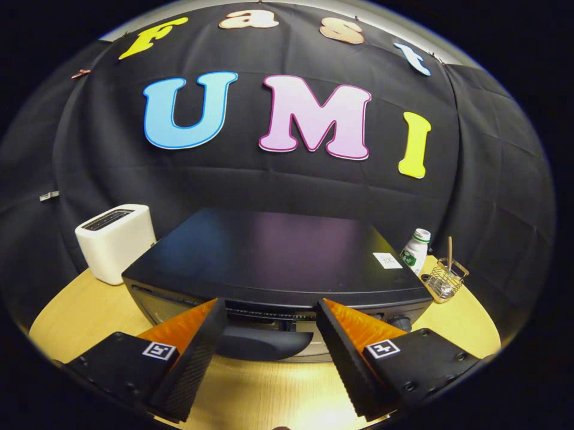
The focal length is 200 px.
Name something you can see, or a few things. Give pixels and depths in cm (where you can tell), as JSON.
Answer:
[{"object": "wire basket", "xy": [446, 278]}, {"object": "toaster oven", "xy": [274, 257], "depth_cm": 19.9}, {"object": "wooden tabletop", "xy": [82, 311]}, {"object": "small bottle", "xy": [416, 250], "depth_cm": 33.5}, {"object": "white toaster", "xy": [115, 242], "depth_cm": 28.9}]

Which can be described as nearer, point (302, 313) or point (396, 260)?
point (302, 313)

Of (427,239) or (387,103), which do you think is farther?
(387,103)

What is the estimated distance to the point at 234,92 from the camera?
48.4cm

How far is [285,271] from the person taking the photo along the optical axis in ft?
0.582

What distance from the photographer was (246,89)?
486mm

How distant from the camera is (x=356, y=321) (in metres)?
0.100

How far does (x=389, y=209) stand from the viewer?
0.687 m

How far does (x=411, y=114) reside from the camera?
0.573 metres

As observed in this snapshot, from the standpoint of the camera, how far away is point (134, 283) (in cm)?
12.9

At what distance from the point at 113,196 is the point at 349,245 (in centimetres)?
77.6

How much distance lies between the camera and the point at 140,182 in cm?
52.8

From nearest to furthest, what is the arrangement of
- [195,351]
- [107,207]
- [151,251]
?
[195,351], [151,251], [107,207]

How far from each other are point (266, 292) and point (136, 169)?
26.00 inches

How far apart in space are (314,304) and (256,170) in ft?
1.696

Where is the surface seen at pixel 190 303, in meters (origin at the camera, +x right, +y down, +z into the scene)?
(-0.079, 0.084, 0.133)

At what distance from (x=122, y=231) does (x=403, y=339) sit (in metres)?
0.485

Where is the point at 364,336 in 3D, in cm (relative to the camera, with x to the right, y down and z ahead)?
(4.4, 7.4, 8.1)
